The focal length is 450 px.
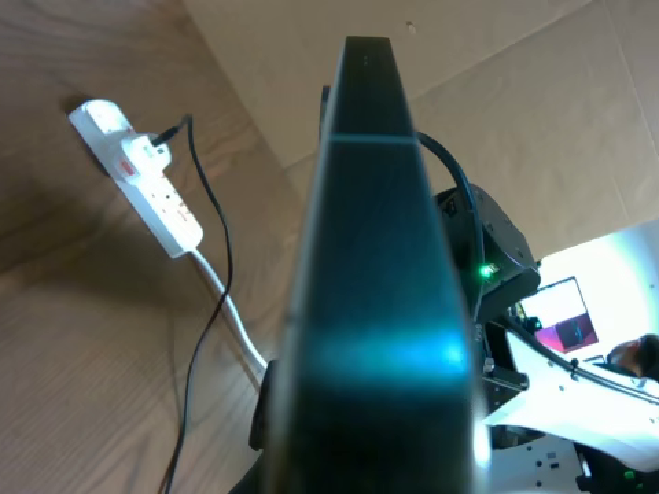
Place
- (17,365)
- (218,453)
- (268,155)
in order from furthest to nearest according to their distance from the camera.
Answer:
(268,155), (17,365), (218,453)

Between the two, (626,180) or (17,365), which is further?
(626,180)

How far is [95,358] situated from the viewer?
1.422ft

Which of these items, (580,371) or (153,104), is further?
(153,104)

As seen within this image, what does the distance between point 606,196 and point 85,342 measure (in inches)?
33.49

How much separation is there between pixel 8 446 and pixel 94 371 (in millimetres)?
90

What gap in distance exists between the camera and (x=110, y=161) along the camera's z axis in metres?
0.525

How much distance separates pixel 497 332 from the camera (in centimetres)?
30.9

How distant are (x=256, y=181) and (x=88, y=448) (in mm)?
538

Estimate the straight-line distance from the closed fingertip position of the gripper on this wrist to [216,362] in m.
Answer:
0.508

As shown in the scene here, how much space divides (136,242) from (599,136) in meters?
0.765

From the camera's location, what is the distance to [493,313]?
256mm

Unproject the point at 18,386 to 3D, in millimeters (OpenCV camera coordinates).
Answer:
(-250, 112, 369)

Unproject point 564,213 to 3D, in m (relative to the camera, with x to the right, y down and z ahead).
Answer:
(0.455, -0.065, 0.834)

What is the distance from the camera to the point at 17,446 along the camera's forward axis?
1.155 feet

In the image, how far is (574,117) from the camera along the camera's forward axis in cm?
76.2

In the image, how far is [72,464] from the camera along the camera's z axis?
14.96 inches

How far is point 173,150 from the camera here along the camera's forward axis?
65.9cm

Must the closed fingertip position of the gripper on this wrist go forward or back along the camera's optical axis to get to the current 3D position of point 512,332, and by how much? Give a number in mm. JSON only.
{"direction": "forward", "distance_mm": 221}

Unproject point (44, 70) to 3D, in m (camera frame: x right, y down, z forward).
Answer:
(-0.320, -0.198, 0.515)

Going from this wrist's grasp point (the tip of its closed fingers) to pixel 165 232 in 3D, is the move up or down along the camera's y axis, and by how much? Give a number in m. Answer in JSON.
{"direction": "up", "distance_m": 0.052}

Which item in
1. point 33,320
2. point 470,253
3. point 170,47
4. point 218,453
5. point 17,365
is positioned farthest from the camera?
point 170,47

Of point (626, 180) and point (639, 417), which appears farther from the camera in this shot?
point (626, 180)

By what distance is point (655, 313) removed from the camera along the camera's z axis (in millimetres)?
3291

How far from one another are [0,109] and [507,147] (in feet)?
2.467

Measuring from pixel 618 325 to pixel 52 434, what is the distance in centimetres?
395.3

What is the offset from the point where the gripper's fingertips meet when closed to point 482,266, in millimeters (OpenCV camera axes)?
(75, -24, 132)
